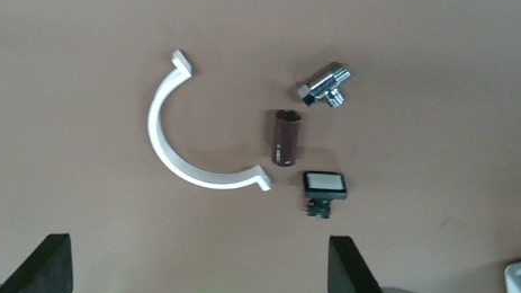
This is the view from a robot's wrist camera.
Estimate the straight-line distance from the gripper tips to the white clamp. Answer: I estimate 0.374 m.
Determine the lateral and vertical displacement of the end effector required to align it with the metal fitting seen at (x=322, y=87) in the gripper's own frame. Answer: The offset is 0.114 m right and 0.043 m up.
How far should I advance the hand so its fingertips are level with the metal fitting seen at (x=322, y=87)? Answer: 0.320 m forward.
